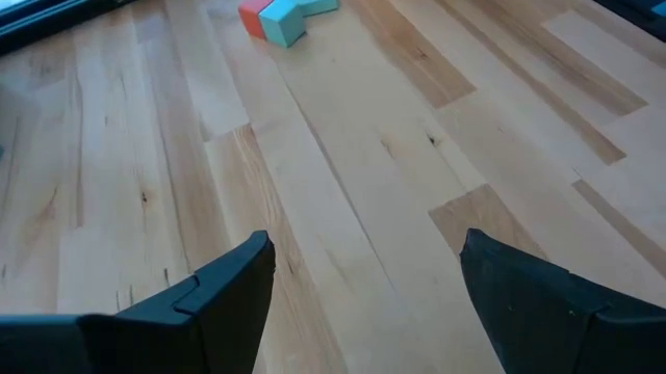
From this vantage point, how far off is the teal cube located at (276, 24)?
Answer: 31.7 cm.
What left/right and up/down correction puts the teal cube located at (276, 24) dead ahead of the jaws?
Answer: 6.7 cm to the left, 9.5 cm up.
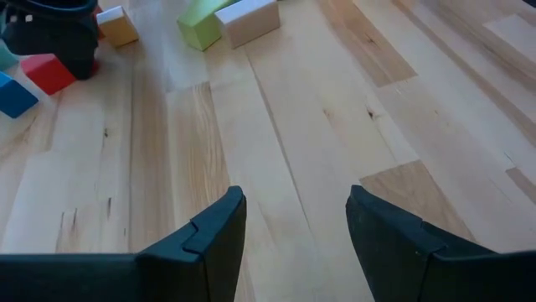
From this vantage point, how far off is the blue block located at (18, 100)?
Answer: 27.3 cm.
What left/right and up/down correction puts the red block located at (45, 70) dead ahead of the jaws?
Answer: 24.3 cm to the left, 4.1 cm up.
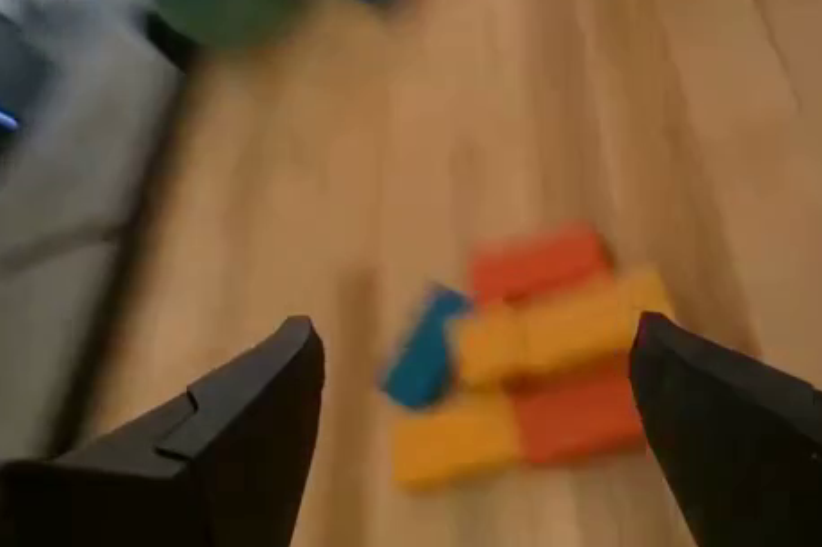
From this vantage point, how far off is the blue block located at (419, 377)?
Answer: 27.2 cm.
What left/right and up/down correction puts the blue block located at (419, 377) dead ahead of the jaws?
Answer: 1.2 cm to the left, 9.6 cm down.
